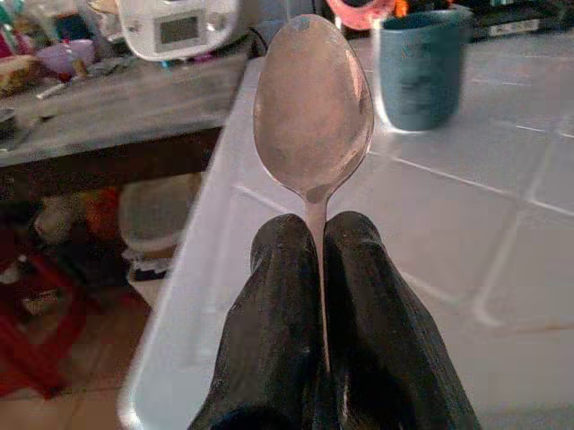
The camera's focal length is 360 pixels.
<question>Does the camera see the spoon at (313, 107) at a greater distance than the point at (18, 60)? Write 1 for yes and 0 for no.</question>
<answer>0</answer>
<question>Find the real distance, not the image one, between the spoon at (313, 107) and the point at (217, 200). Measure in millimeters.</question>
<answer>201 millimeters</answer>
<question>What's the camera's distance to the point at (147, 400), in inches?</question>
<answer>6.7 inches</answer>
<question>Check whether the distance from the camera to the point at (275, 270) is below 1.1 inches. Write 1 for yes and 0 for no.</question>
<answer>0</answer>
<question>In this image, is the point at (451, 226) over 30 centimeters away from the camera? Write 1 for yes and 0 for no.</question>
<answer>0</answer>
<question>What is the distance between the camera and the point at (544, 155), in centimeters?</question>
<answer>27.9 centimeters</answer>
